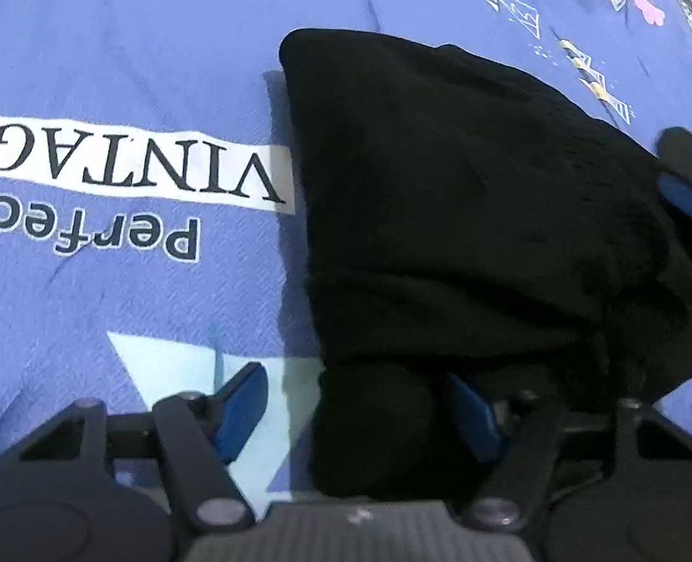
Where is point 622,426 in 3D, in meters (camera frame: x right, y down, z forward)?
(0.054, 0.029, 0.076)

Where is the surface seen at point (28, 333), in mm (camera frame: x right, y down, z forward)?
(-101, 17, 122)

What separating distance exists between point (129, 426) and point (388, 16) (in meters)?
0.317

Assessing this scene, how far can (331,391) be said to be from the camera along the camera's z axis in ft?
0.446

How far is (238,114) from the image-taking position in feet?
0.653

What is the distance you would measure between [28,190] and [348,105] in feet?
0.413

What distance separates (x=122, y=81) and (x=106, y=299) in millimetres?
109

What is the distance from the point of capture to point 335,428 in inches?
5.13

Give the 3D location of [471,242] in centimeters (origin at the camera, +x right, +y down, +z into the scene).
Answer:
(3.7, -1.1, 13.5)

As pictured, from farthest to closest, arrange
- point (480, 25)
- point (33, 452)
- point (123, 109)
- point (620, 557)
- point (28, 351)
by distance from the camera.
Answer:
point (480, 25)
point (123, 109)
point (28, 351)
point (33, 452)
point (620, 557)

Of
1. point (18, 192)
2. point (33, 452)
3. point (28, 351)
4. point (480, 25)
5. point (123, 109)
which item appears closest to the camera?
point (33, 452)

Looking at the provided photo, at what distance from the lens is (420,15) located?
319mm

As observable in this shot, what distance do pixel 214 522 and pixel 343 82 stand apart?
0.158 m

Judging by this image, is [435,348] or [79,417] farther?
[435,348]

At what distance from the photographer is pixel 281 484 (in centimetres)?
13.2

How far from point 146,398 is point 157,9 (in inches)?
8.26

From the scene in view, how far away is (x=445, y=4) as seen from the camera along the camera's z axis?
35.0cm

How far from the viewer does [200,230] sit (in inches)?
6.51

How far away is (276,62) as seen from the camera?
0.228 m

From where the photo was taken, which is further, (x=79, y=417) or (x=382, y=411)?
(x=382, y=411)

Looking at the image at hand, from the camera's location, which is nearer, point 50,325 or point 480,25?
point 50,325

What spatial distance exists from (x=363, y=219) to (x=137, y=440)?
0.091 m

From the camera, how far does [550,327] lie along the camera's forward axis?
0.136 metres
